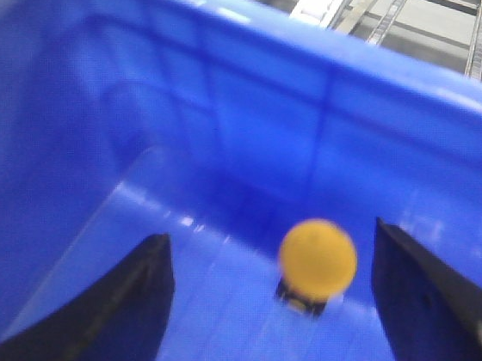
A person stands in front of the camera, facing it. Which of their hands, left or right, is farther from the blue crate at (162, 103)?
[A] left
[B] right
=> [A]
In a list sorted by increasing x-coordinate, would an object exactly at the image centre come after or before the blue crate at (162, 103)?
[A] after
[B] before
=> [A]
